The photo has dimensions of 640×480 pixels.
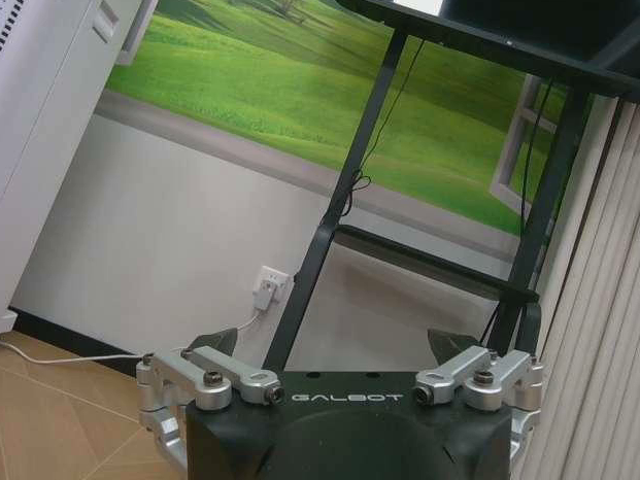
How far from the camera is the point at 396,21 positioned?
3.428 feet

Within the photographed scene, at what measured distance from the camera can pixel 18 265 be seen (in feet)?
3.074

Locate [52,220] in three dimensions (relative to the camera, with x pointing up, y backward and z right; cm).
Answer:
(5.7, -119.4, -80.7)

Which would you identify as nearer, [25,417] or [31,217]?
[25,417]

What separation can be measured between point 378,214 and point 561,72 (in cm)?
58.1

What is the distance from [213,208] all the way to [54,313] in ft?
1.855

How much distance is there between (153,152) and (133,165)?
7.0 centimetres

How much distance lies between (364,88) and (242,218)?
543 mm

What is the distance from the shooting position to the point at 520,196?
1.209 metres

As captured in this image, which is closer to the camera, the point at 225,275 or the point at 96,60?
the point at 96,60

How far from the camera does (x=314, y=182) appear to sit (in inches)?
47.54

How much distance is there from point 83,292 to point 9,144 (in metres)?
0.522

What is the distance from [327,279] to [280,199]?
27.4 cm

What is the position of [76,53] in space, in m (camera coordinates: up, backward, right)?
(0.412, -0.876, -0.536)

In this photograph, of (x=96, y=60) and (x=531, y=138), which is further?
(x=531, y=138)

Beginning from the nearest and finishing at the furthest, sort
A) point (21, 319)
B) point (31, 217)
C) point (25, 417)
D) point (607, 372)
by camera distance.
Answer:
point (25, 417) → point (31, 217) → point (607, 372) → point (21, 319)

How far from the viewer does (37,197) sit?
36.21 inches

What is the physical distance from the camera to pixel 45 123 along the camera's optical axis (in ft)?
2.836

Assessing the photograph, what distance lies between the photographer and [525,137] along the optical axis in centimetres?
122.8

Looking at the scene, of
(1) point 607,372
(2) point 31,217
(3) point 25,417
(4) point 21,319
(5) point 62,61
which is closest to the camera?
(3) point 25,417

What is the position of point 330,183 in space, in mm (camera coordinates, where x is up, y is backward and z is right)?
(166, -1208, 30)

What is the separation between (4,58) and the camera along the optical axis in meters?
0.731

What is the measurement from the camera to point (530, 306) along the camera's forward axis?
0.925 metres
